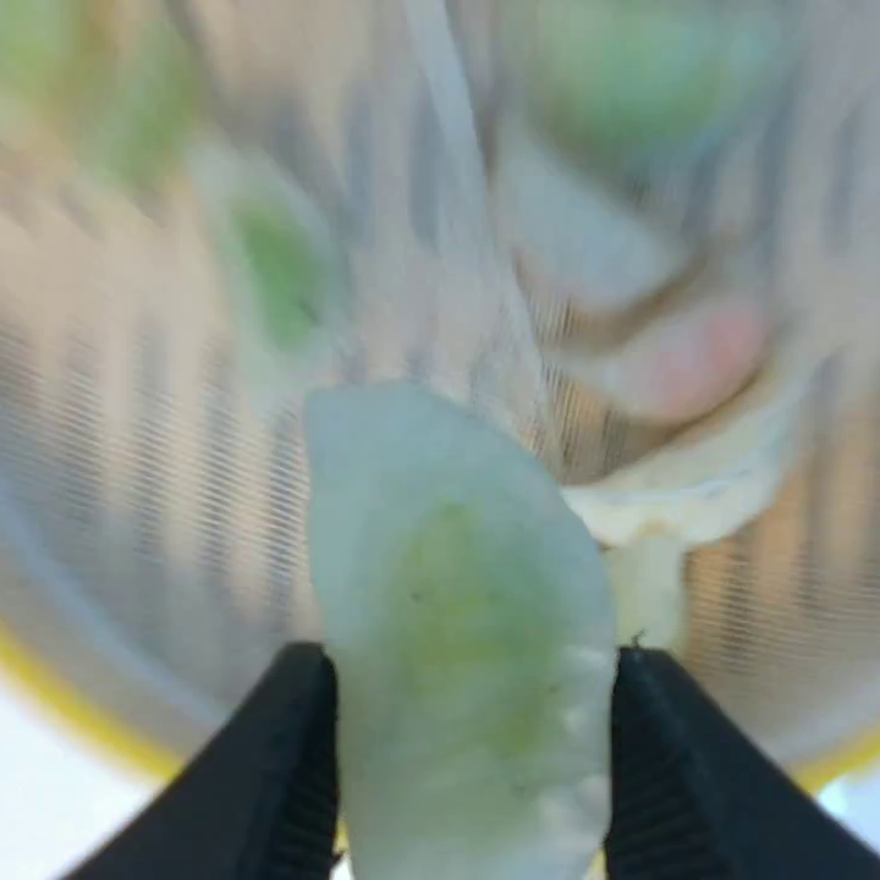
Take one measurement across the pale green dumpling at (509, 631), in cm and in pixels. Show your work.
Actual size ≈ 3.1 cm
Edges: (325, 635), (613, 629)
Apparent size = √((613 - 325)² + (635 - 629)²) = 288 px
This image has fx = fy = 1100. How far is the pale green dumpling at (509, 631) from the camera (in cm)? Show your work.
Depth = focal length × actual size / apparent size = 1100 × 3.1 / 288 = 11.8 cm
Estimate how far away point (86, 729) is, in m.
0.21
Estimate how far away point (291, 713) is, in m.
0.10
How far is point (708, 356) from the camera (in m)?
0.23
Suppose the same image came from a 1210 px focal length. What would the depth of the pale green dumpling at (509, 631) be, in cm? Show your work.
Depth = focal length × actual size / apparent size = 1210 × 3.1 / 288 = 13.0 cm
